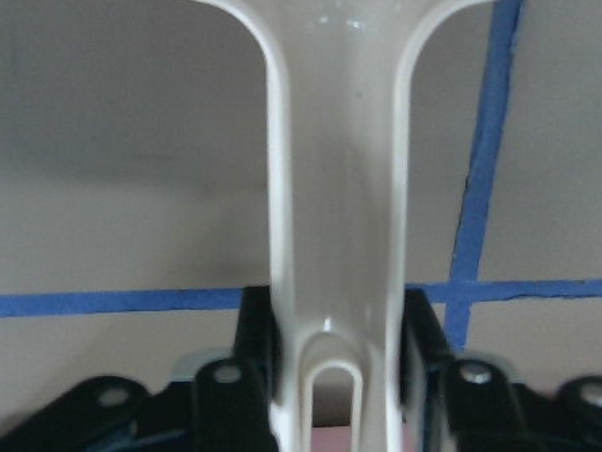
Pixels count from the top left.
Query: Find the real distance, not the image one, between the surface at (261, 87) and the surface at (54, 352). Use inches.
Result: 5.0
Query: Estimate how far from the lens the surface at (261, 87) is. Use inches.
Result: 7.7
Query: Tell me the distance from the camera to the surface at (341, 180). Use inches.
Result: 5.7
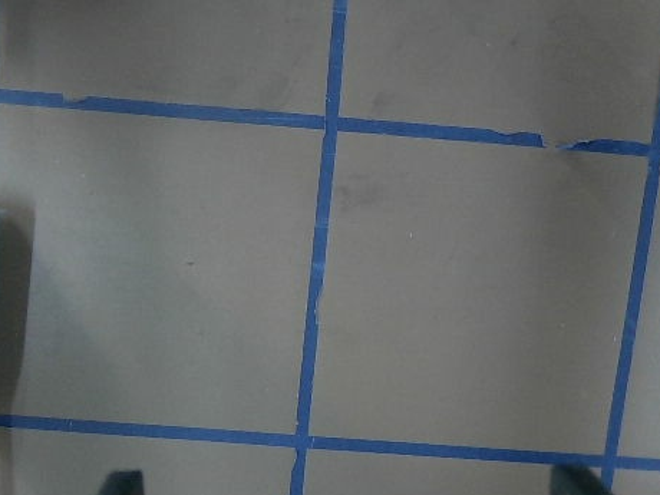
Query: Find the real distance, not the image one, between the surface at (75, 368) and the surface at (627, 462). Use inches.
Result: 16.7
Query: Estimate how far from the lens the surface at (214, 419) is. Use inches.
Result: 19.5
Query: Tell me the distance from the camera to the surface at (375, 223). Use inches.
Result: 18.9
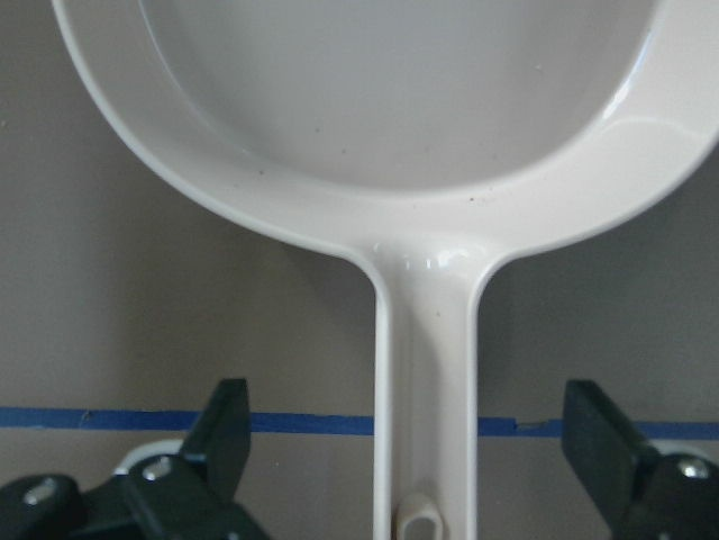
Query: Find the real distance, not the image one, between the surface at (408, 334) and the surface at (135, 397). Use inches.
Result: 5.0
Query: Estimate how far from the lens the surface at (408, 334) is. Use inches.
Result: 6.1
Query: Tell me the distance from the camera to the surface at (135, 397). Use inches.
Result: 8.5
